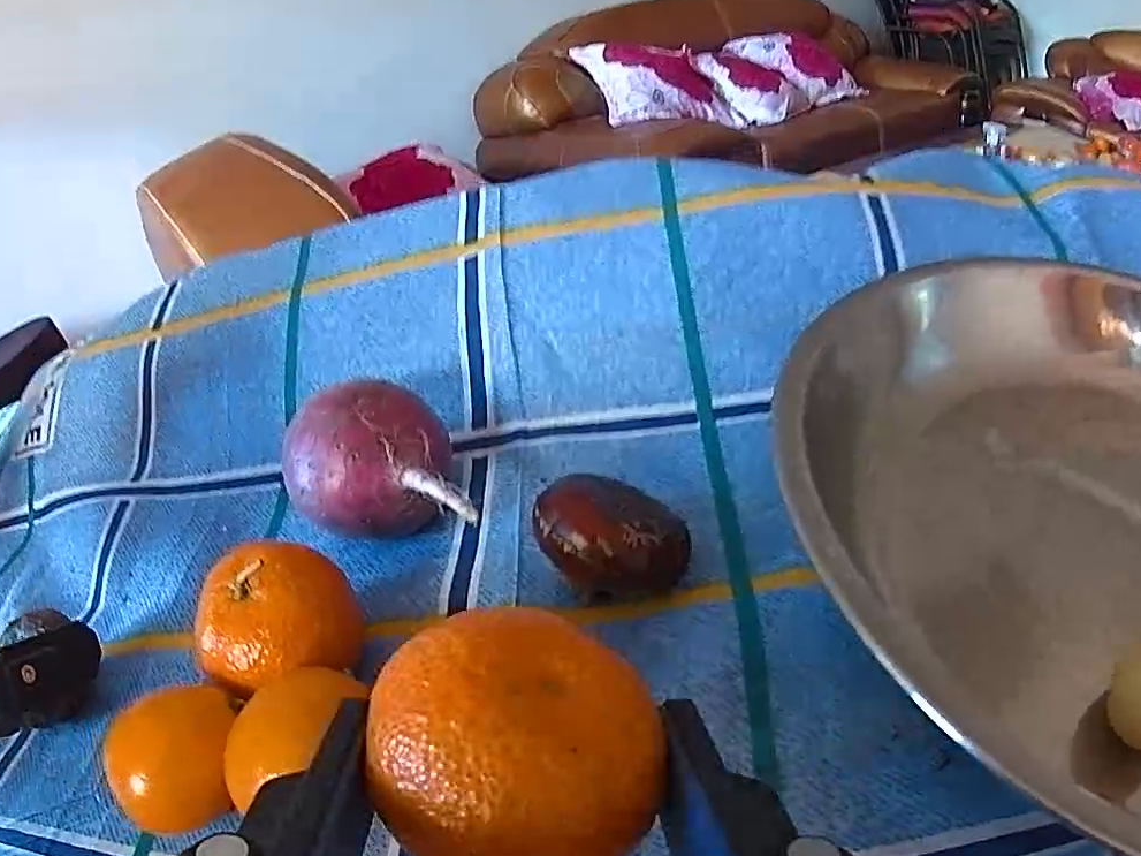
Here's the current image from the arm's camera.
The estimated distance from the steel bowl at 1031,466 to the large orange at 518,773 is 0.190 m.
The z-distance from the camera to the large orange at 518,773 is 0.090 m.
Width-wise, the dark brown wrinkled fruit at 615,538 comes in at 0.038 m.
